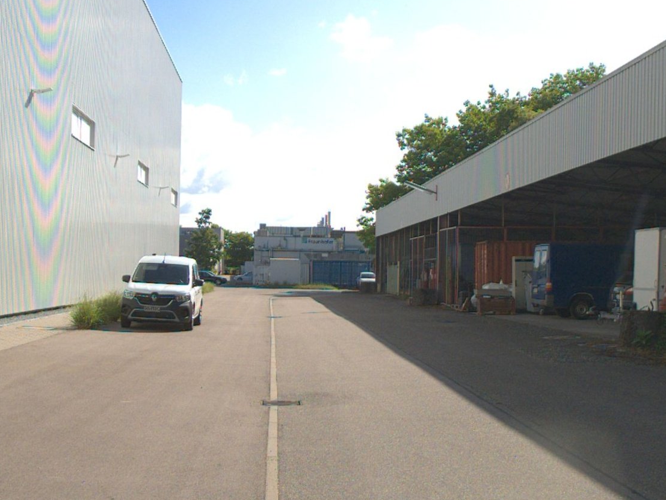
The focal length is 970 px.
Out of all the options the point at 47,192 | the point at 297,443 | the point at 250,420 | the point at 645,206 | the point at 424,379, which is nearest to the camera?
the point at 297,443

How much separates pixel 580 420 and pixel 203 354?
9.43 m

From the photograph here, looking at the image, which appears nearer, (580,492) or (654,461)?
(580,492)

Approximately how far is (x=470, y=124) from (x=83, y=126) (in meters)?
47.2

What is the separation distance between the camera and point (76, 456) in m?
7.89

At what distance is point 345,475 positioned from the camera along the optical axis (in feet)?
24.7

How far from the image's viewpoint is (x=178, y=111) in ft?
223

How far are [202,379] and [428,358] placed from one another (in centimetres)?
495

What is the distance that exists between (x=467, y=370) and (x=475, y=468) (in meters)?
7.30

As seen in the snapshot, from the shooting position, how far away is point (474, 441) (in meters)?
8.84

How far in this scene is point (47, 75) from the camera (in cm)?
2847

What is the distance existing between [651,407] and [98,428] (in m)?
6.00

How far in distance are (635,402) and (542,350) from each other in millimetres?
7506

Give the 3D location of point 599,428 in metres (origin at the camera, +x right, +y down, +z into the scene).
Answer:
(2.57, 1.64, 9.46)

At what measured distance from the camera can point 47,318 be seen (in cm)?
2638

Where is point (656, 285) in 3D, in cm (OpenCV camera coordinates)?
(724, 77, 2212)

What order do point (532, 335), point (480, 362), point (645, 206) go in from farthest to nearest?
point (645, 206)
point (532, 335)
point (480, 362)

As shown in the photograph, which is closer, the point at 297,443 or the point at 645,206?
the point at 297,443

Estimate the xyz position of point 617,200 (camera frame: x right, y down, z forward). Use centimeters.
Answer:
(1328, -221, 4619)

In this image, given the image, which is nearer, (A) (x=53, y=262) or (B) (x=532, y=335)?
(B) (x=532, y=335)

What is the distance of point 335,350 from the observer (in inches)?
757

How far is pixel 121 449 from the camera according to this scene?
8.38m

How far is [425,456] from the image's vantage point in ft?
27.0
